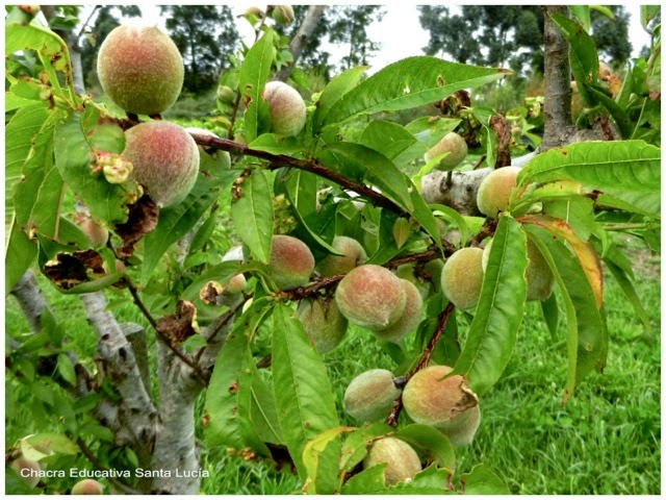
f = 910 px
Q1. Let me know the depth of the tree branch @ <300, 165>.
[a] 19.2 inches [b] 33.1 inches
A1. a

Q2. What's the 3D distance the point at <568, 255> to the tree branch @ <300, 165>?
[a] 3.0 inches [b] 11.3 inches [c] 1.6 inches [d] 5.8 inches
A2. d

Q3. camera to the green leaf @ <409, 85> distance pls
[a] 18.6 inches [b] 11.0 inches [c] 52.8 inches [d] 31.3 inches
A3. a

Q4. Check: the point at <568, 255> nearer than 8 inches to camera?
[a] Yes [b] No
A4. b

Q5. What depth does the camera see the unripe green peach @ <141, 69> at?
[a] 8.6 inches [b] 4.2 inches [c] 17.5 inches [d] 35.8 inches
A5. c

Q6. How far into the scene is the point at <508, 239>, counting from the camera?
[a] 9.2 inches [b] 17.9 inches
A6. b

